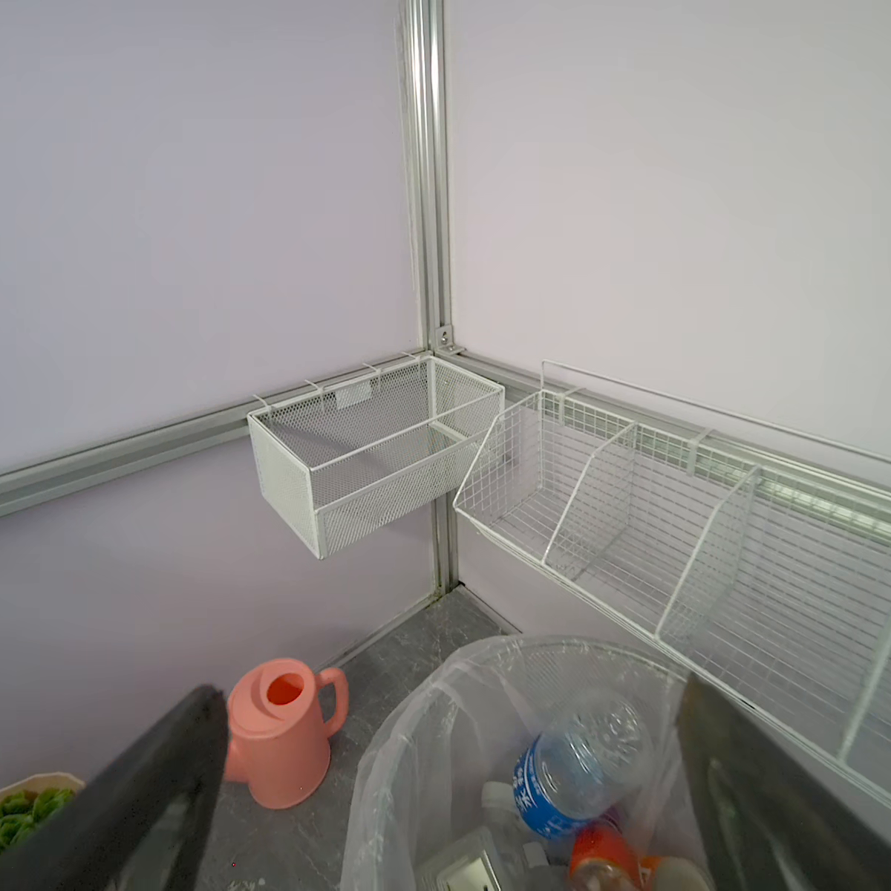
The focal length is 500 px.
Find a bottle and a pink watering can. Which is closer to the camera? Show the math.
Bottle: at (585, 762), depth ≈ 39.9 cm
Pink watering can: at (278, 756), depth ≈ 53.4 cm
Comparison: 39.9 < 53.4
Answer: bottle
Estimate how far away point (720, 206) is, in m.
0.40
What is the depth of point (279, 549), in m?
0.67
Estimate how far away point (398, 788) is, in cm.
32.6
